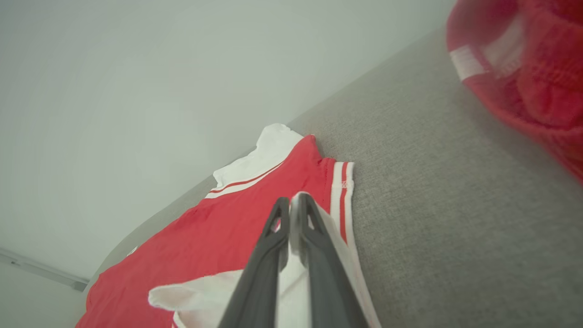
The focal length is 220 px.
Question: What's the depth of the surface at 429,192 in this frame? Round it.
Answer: 5 inches.

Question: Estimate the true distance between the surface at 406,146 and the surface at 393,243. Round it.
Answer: 3 inches.

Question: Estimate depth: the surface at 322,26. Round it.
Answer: 16 inches.

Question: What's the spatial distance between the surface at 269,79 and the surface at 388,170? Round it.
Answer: 15 inches.

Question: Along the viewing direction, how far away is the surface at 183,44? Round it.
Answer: 17 inches.

